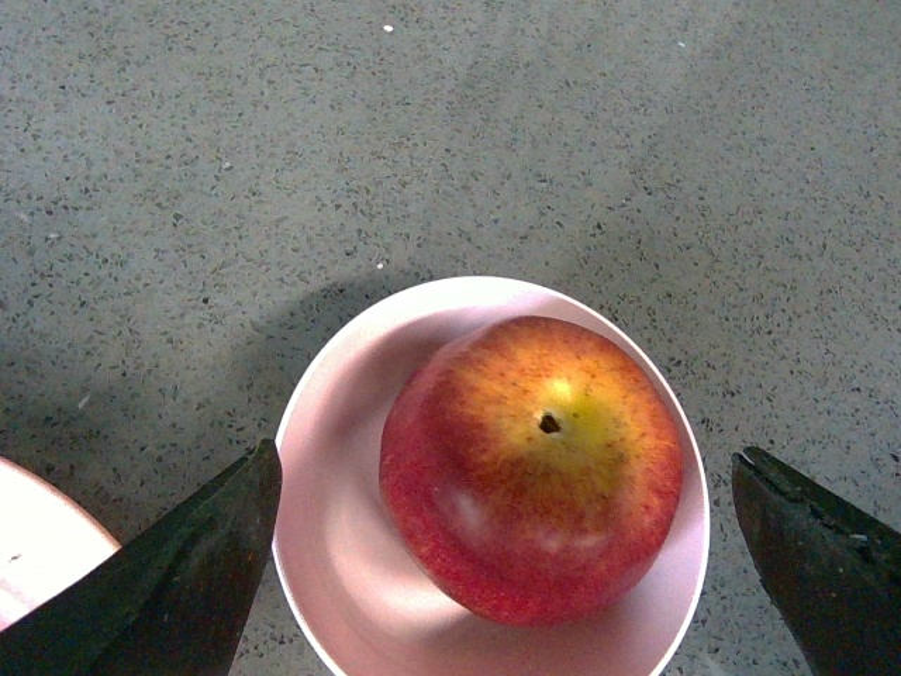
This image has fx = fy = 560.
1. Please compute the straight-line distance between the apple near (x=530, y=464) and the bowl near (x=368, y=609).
approximately 7.3 centimeters
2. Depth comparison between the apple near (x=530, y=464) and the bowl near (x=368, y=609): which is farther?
the bowl
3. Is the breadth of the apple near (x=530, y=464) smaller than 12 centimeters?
yes
